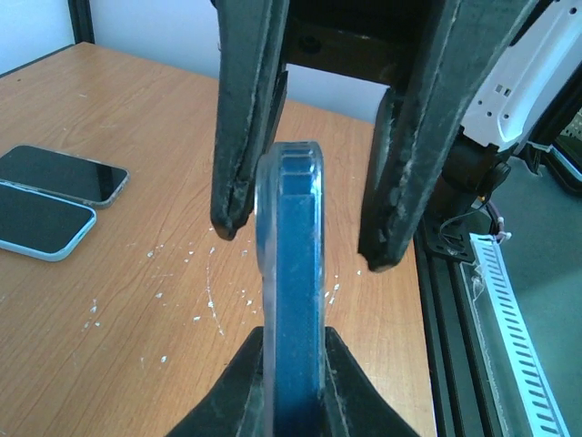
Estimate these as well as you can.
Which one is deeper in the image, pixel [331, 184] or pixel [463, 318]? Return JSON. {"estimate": "pixel [331, 184]"}
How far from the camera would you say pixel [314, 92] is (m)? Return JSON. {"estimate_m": 0.780}
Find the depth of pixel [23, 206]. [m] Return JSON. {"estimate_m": 0.388}
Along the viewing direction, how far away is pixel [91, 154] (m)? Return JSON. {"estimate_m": 0.493}
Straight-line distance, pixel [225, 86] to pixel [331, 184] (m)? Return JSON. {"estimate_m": 0.506}
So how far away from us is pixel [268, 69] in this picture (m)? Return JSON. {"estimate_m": 0.070}
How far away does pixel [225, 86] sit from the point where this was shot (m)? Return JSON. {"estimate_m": 0.069}
